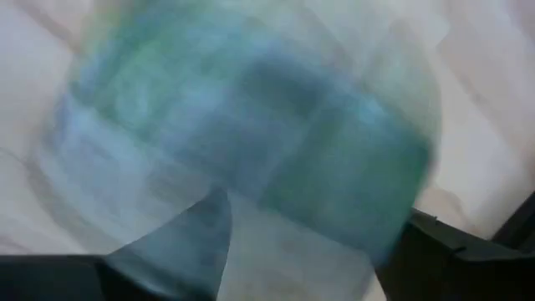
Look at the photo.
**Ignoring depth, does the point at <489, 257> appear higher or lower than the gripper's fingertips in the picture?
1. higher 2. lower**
2

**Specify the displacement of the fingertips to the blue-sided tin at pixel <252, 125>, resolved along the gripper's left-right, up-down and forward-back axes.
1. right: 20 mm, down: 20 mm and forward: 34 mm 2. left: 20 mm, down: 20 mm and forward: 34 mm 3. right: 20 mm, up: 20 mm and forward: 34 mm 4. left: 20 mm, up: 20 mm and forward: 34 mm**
4

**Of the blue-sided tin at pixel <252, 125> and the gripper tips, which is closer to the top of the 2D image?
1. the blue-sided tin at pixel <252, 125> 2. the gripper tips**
1

